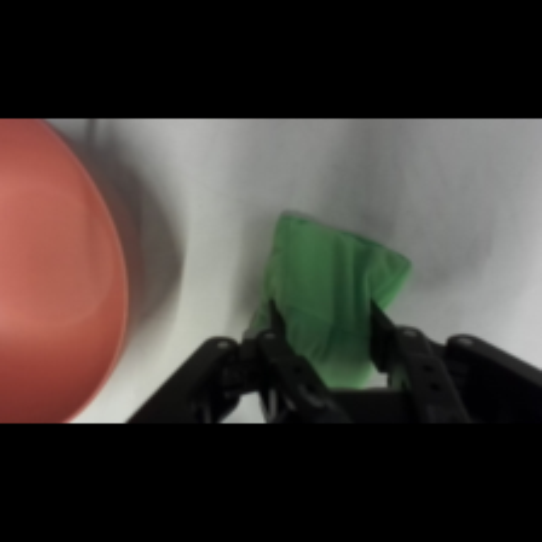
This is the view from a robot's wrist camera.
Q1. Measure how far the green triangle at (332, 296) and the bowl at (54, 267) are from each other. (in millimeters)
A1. About 171mm

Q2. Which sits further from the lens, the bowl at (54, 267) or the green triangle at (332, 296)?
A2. The bowl

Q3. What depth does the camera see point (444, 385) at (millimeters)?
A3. About 81mm

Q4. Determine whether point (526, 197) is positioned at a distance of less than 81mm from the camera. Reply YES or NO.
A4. NO

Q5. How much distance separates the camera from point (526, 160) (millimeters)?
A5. About 162mm

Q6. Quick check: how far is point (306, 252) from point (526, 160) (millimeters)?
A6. About 135mm

